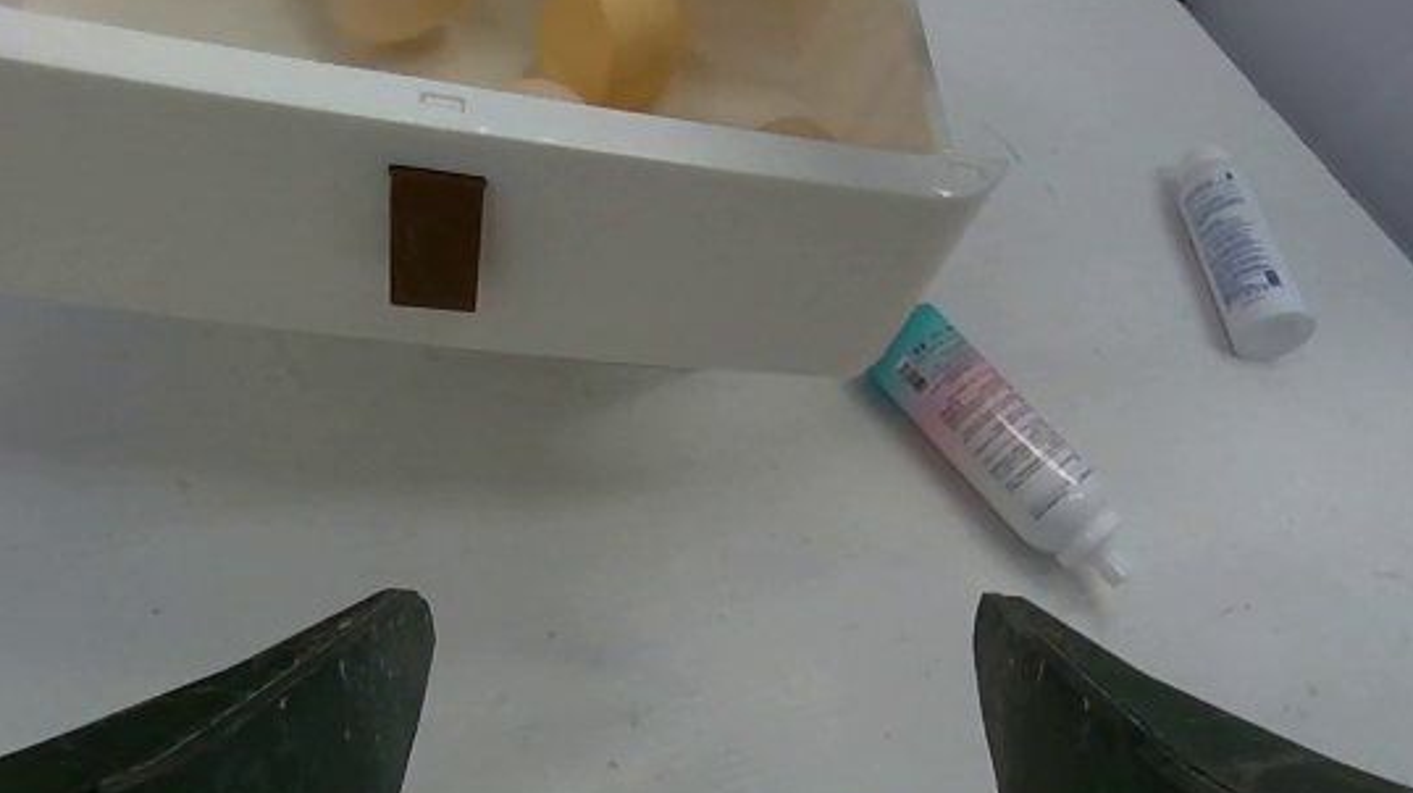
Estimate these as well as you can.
- Any idea how wide the small brown tab handle is? (in cm)
- About 1.9 cm across.
- Need the closer of the white tube at pixel column 1254, row 287 and the drawer to the camera.
- The drawer.
